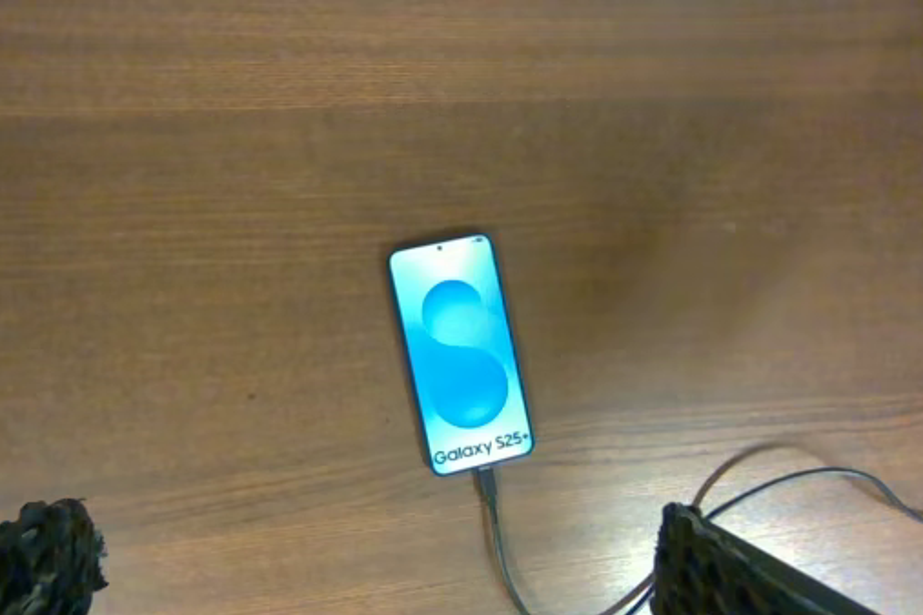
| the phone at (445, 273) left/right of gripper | right |
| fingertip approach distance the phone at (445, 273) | 31.0 cm |
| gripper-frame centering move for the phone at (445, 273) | 3.9 cm right; 7.3 cm down |
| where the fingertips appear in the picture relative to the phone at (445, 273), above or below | below |
